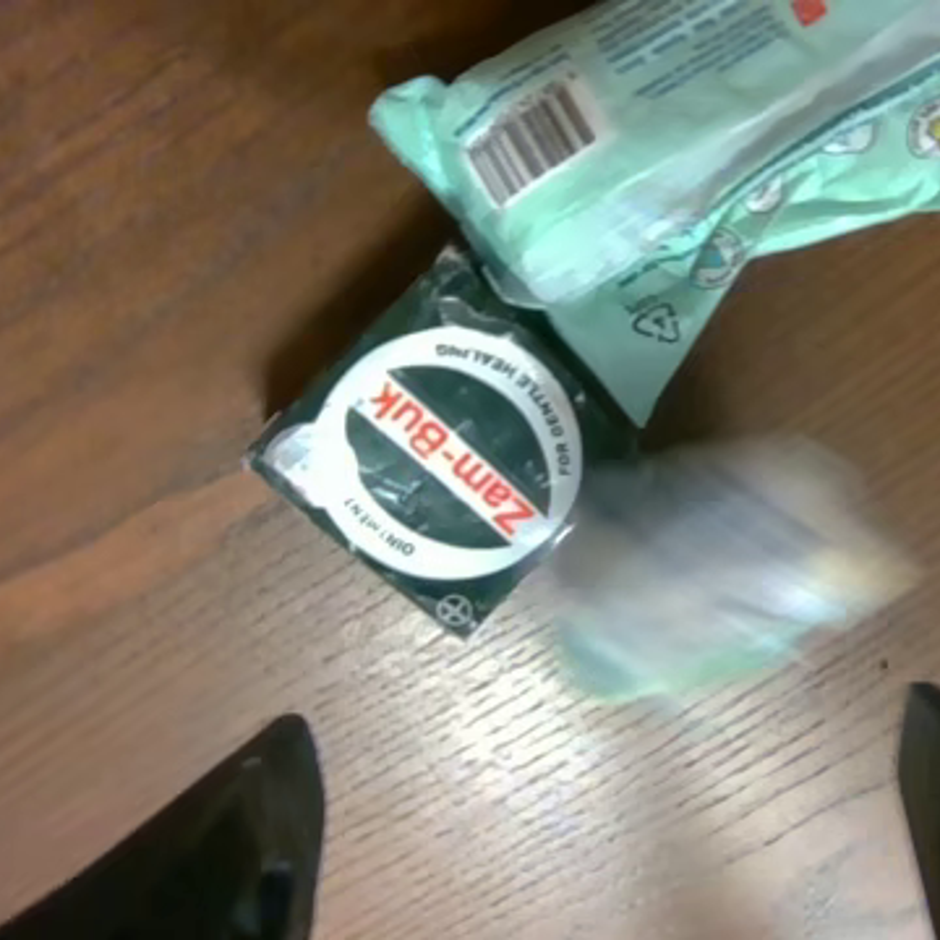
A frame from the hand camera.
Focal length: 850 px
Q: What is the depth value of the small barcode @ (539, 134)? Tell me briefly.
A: From the viewpoint of this photo, the small barcode @ (539, 134) is 154mm away.
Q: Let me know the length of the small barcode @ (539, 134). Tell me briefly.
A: The overall length of the small barcode @ (539, 134) works out to 23mm.
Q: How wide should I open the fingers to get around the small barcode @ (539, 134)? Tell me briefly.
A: Edge to edge, the small barcode @ (539, 134) spans 12mm.
